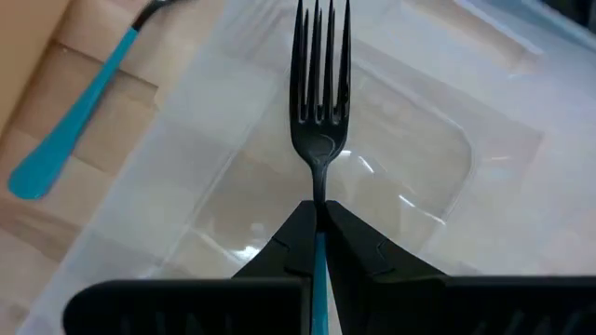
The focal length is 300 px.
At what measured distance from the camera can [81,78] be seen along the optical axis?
0.171m

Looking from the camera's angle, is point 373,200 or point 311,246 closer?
point 311,246

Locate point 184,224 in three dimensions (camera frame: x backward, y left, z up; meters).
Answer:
(-0.169, 0.063, -0.033)

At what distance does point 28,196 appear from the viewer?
0.169 metres

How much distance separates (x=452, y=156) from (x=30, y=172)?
0.237m

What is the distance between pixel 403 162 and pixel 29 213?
213 millimetres

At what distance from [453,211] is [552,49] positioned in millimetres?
107

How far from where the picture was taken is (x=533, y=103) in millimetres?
168

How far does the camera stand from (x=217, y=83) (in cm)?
17.1

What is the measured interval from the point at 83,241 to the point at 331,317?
5.73 inches

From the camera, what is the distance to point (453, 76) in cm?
16.9

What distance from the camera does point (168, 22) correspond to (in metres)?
0.171

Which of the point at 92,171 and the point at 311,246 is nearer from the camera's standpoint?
the point at 311,246

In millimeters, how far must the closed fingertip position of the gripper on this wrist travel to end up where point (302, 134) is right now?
36

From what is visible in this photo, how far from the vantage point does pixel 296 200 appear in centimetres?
16.8

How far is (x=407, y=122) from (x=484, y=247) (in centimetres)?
8.2

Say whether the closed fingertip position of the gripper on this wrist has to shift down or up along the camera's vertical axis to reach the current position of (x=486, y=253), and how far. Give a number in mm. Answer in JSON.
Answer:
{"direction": "down", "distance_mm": 30}

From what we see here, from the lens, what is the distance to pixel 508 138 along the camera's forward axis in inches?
6.63

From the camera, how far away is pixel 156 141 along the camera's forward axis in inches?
6.71

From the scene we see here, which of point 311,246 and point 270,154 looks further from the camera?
point 270,154

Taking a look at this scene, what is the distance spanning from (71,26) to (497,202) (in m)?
0.260

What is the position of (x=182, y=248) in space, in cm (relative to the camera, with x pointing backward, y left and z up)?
(-16.9, 6.4, -4.6)

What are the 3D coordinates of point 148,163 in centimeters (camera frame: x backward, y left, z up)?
(-17.0, 8.4, 0.1)

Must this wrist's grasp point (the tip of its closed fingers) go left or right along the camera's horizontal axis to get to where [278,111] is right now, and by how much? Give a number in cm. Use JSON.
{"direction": "left", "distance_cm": 2.1}

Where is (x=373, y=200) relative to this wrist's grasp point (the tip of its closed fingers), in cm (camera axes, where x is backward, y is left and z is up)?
(-5.9, -3.2, -0.1)
